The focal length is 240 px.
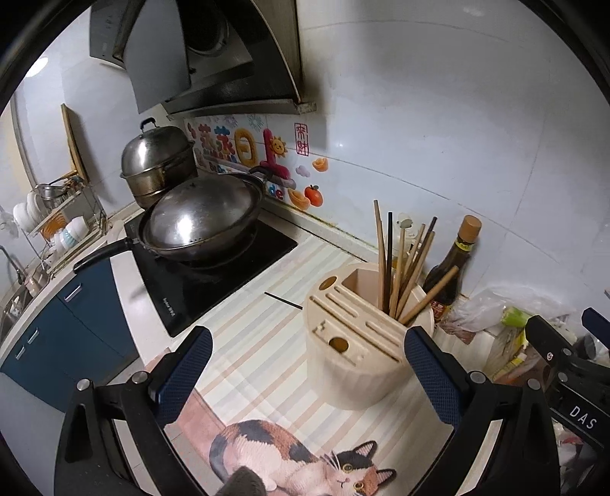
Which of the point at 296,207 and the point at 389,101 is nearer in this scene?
the point at 389,101

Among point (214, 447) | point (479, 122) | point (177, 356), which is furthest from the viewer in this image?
point (214, 447)

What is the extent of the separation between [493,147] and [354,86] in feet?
0.85

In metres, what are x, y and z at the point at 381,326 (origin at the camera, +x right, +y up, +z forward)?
(0.077, -0.069, 0.228)

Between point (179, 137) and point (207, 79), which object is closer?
point (207, 79)

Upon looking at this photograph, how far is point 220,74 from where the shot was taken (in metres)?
0.40

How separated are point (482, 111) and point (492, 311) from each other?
34.4 centimetres

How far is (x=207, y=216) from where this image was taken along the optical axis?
47.7 cm

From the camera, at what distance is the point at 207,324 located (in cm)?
46.0

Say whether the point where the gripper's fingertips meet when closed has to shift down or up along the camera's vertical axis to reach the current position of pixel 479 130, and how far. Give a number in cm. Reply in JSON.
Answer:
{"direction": "up", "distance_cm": 22.5}

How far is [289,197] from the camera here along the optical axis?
662mm

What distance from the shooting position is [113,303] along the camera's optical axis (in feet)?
2.82

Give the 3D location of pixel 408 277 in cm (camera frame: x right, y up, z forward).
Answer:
(11.7, -2.2, 25.4)

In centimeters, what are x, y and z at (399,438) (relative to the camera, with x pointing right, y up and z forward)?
(15.2, -29.4, 28.0)

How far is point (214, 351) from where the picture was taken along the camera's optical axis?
416 mm

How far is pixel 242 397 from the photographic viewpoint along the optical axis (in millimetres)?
350

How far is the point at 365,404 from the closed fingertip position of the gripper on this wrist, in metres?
0.27

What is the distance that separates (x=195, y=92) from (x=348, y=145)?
1.724 feet

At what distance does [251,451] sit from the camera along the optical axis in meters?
0.28

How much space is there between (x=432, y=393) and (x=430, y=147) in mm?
369

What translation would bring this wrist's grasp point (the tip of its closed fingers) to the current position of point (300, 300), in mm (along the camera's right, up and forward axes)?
(-15, -54, 368)

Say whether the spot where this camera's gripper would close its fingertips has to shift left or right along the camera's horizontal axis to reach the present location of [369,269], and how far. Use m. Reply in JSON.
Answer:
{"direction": "right", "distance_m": 0.078}

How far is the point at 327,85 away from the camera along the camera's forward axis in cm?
36.4

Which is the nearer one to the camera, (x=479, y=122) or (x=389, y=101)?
(x=479, y=122)

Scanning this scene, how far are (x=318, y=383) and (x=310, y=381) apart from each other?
0.07m

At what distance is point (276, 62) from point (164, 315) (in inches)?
22.72

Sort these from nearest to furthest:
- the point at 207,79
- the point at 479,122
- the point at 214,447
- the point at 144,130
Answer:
the point at 479,122 → the point at 214,447 → the point at 207,79 → the point at 144,130
